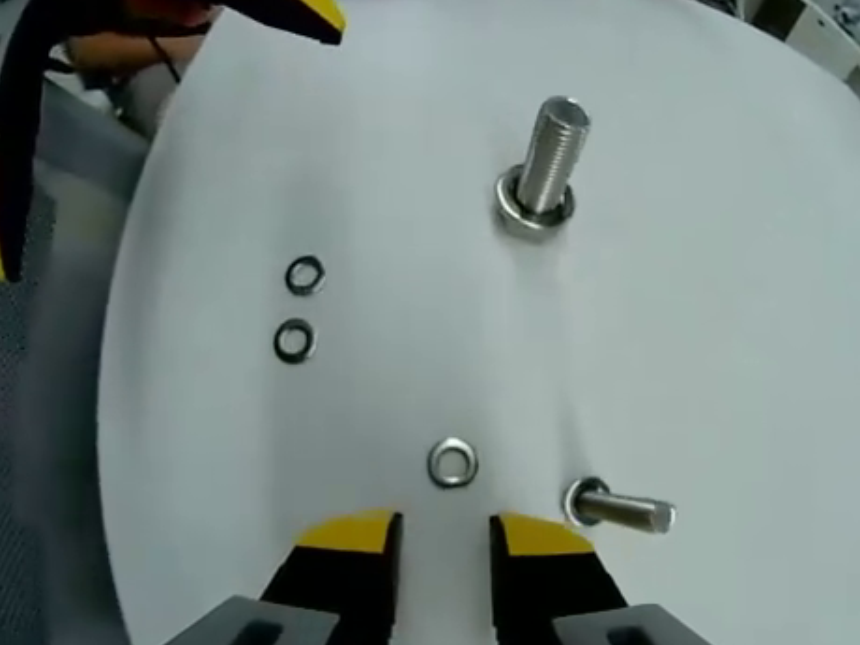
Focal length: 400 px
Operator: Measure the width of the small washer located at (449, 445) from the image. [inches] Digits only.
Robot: 0.7
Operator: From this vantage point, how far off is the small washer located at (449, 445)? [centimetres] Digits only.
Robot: 14.4
